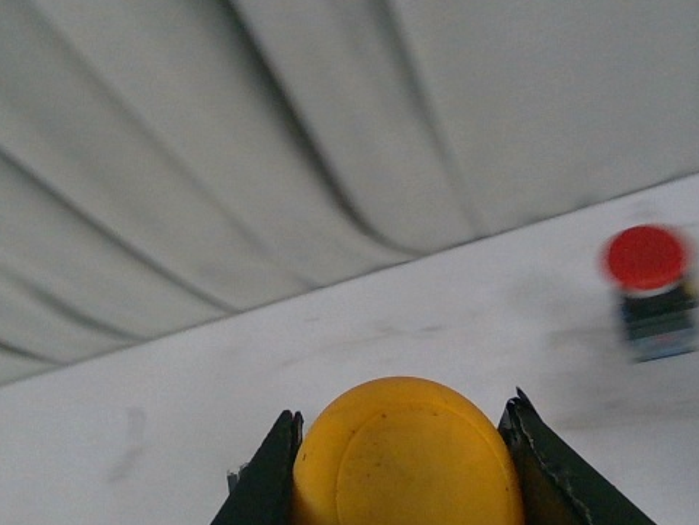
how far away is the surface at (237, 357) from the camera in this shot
Roughly 48.0 centimetres.
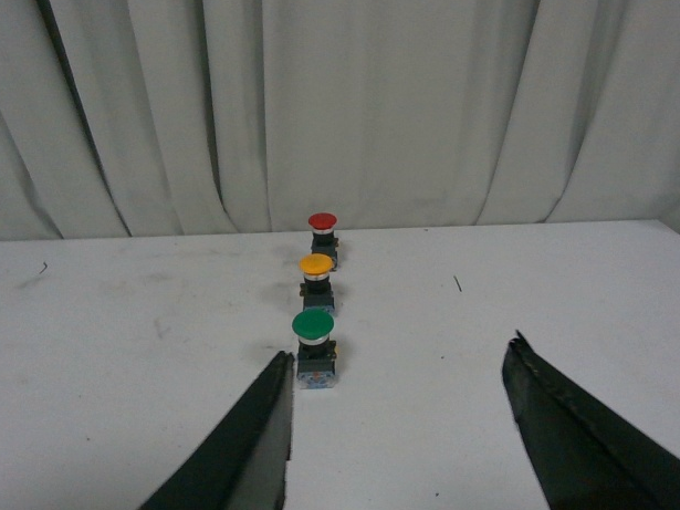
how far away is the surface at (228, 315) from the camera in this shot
Roughly 53.5 centimetres.
